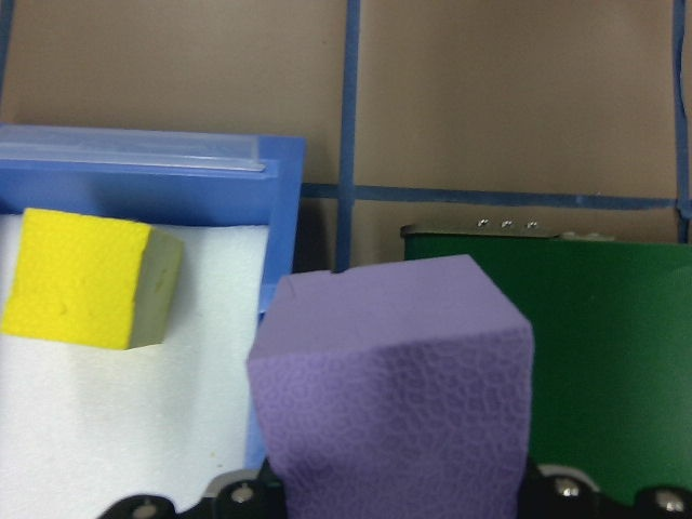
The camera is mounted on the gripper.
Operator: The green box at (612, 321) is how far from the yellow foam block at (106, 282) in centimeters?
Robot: 25.8 centimeters
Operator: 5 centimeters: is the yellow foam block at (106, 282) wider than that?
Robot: Yes
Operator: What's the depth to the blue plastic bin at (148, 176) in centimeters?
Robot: 26.9 centimeters
